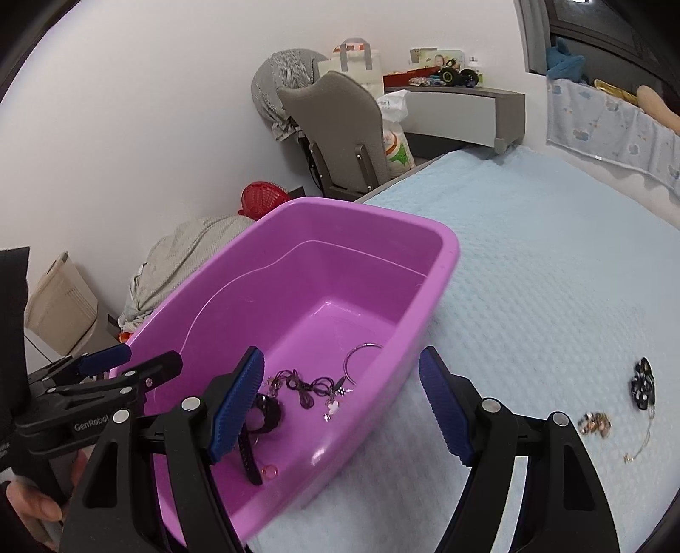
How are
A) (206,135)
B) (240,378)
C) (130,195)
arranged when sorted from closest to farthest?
(240,378) < (130,195) < (206,135)

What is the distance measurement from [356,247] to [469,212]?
37.3cm

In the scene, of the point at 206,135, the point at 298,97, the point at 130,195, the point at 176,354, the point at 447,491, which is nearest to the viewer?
the point at 176,354

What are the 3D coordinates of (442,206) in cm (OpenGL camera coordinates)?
(24.3, 20.4, -58.0)

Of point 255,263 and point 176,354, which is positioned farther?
point 255,263

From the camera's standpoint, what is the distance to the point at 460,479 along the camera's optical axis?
22.0cm

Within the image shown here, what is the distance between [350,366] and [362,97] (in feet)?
2.185

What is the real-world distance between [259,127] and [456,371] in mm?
1309

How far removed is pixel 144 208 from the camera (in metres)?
0.872

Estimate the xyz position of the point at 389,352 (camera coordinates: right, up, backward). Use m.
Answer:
(0.030, -0.039, -0.162)

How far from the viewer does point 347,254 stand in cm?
35.6

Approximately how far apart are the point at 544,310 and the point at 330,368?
35.9cm

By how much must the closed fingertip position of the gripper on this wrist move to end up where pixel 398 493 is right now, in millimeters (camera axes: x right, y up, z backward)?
(63, -195, -98)

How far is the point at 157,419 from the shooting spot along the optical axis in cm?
6.4

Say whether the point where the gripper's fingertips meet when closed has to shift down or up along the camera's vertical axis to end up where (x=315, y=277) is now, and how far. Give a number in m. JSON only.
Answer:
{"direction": "up", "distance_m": 0.057}

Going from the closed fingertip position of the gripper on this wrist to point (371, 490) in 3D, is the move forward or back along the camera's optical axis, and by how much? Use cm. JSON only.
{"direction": "forward", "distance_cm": 10.7}

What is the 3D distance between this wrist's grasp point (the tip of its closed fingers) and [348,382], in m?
0.229

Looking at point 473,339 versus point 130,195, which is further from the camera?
point 130,195

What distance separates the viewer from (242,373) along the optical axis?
9.1cm

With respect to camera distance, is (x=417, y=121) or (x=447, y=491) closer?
(x=447, y=491)

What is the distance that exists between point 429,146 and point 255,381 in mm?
1063

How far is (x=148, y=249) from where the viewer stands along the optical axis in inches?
37.77

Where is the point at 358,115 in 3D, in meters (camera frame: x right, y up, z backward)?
(0.049, 0.509, -0.641)

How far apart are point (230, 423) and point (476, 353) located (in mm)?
343

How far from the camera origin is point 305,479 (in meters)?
0.116

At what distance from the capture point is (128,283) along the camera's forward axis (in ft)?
3.077

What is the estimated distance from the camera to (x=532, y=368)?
284 millimetres
